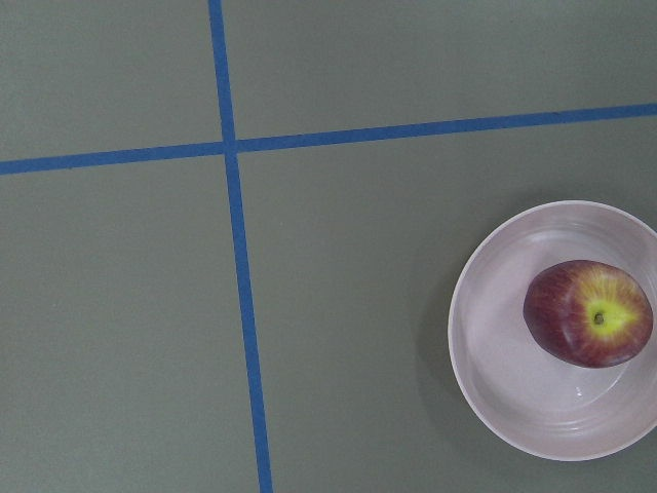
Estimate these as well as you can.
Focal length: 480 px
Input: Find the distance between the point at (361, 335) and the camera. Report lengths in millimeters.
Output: 383mm or so.
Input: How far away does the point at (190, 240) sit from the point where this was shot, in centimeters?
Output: Maybe 37.6cm.
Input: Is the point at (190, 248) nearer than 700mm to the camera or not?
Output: yes
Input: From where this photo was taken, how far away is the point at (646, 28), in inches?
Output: Roughly 15.6in from the viewpoint.
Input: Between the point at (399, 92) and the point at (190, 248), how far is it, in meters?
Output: ~0.208m
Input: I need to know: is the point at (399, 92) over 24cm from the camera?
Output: yes
